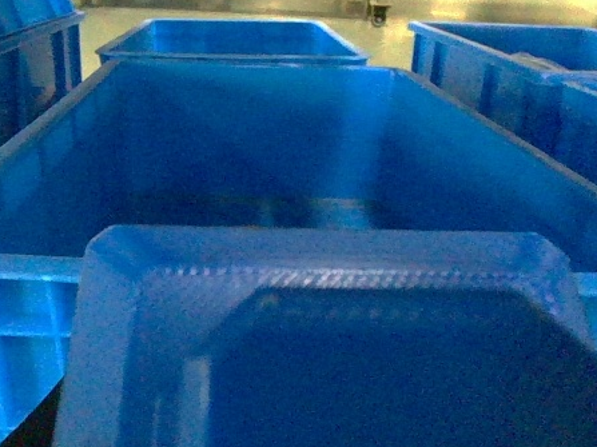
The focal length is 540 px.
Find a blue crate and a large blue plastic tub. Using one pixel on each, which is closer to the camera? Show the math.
Blue crate: at (179, 40), depth: about 98.5 cm
Large blue plastic tub: at (319, 358), depth: about 7.6 cm
Depths: 7.6 < 98.5
Answer: large blue plastic tub
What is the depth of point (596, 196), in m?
0.264
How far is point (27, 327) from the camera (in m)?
0.195
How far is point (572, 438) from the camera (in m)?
0.065
